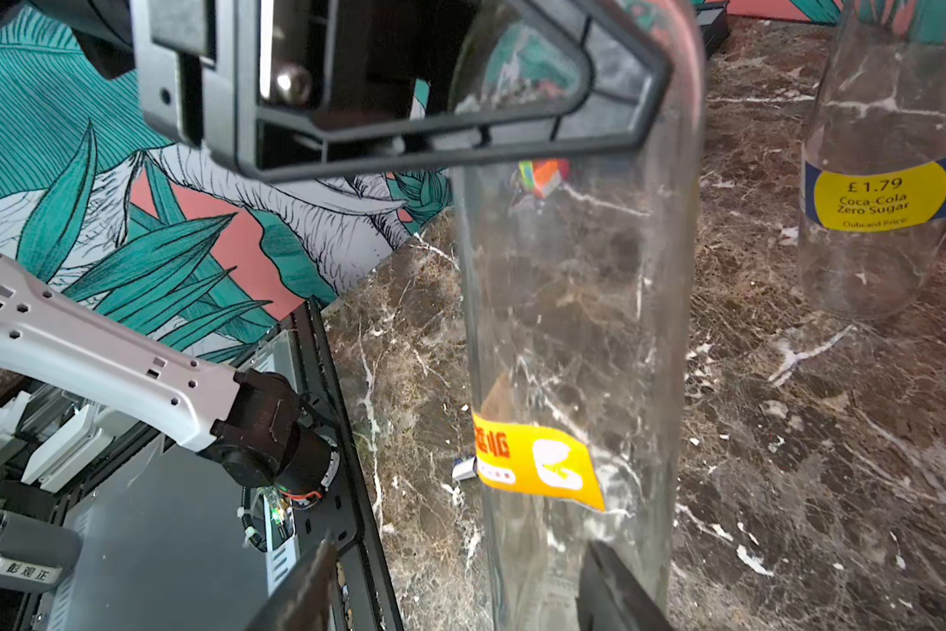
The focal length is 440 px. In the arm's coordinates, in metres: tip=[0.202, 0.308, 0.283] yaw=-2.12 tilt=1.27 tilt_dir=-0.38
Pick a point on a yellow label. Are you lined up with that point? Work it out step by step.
Yellow label: at (889, 201)
Going straight down, the gripper lands: below the image
Gap right in the image: about 0.200 m
Gap up in the image: about 0.185 m
Image right, in the arm's axes = (cos(yaw), sin(yaw)) = (cos(-2.12), sin(-2.12)) = (-0.522, -0.853)
Image up, in the arm's axes = (-sin(yaw), cos(yaw)) = (0.853, -0.522)
Move = gap right * image right + gap up * image up = 0.200 * (-0.522, -0.853) + 0.185 * (0.853, -0.522) = (0.053, -0.267) m
Goal = tip + move = (0.202, 0.308) + (0.053, -0.267) = (0.255, 0.041) m
Distance to move = sqrt(0.053^2 + (-0.267)^2) = 0.272 m
Lined up (within 0.02 m)? 0.272 >= 0.02, so no
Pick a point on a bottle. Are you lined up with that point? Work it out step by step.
Bottle: at (898, 108)
Going straight down, the gripper lands: below the image
Gap right in the image: about 0.200 m
Gap up in the image: about 0.193 m
Image right, in the arm's axes = (cos(yaw), sin(yaw)) = (cos(-2.12), sin(-2.12)) = (-0.522, -0.853)
Image up, in the arm's axes = (-sin(yaw), cos(yaw)) = (0.853, -0.522)
Move = gap right * image right + gap up * image up = 0.200 * (-0.522, -0.853) + 0.193 * (0.853, -0.522) = (0.060, -0.271) m
Goal = tip + move = (0.202, 0.308) + (0.060, -0.271) = (0.262, 0.037) m
Distance to move = sqrt(0.060^2 + (-0.271)^2) = 0.278 m
Lined up (within 0.02 m)? 0.278 >= 0.02, so no
